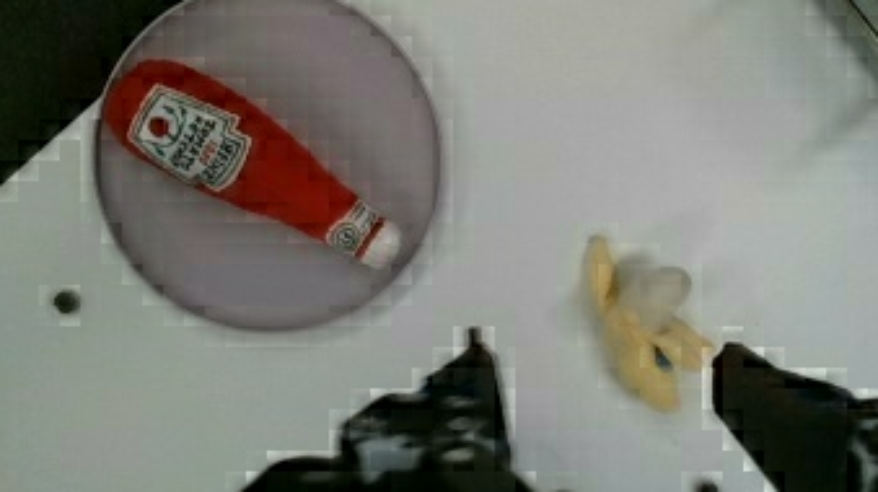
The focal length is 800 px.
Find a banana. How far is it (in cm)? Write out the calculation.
Position in the image: (638, 335)
Endpoints: (627, 258), (678, 405)
Apparent size = sqrt((678 - 627)**2 + (405 - 258)**2) = 156 px
Real size ~ 11.5 cm
Depth = focal length * real size / apparent size = 800 * 11.5 / 156 = 59.0 cm
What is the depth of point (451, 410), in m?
0.129
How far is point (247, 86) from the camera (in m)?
0.574
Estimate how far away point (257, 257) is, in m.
0.577
